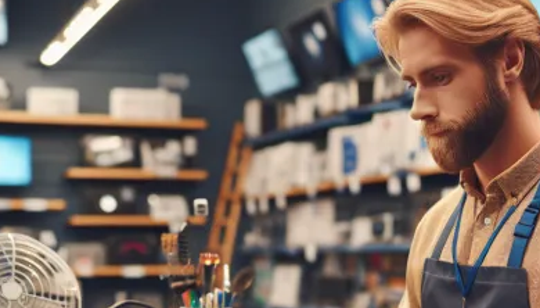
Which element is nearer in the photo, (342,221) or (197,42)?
(342,221)

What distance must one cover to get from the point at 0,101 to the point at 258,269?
7.76ft

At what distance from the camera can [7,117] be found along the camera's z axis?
8.77m

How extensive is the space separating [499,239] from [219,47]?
8.14 m

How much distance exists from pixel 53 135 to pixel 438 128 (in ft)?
25.4

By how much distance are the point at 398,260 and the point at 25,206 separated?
321cm

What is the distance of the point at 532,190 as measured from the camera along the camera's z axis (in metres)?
1.79

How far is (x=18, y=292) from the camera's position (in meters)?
3.06

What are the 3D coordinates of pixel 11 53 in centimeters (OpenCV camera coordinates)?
(-208, -81, 929)

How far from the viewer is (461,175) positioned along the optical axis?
6.25 ft

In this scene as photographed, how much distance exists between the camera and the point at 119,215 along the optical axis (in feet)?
29.5

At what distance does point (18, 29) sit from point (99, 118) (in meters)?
1.06

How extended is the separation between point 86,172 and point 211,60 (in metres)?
1.62

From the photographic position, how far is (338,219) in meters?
7.61

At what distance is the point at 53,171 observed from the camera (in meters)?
9.25

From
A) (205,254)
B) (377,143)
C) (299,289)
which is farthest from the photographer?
(299,289)

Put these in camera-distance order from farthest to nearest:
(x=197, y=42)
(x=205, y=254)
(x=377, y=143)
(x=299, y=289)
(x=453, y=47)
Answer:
(x=197, y=42) > (x=299, y=289) > (x=377, y=143) > (x=205, y=254) > (x=453, y=47)

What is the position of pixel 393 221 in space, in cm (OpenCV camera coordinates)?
(76, 41, 668)

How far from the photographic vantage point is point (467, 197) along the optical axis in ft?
6.51

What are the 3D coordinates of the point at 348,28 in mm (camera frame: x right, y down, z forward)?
(550, -875, 7650)

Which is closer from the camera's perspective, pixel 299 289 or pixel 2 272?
pixel 2 272

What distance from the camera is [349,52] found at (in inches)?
303

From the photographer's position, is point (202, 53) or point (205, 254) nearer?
point (205, 254)
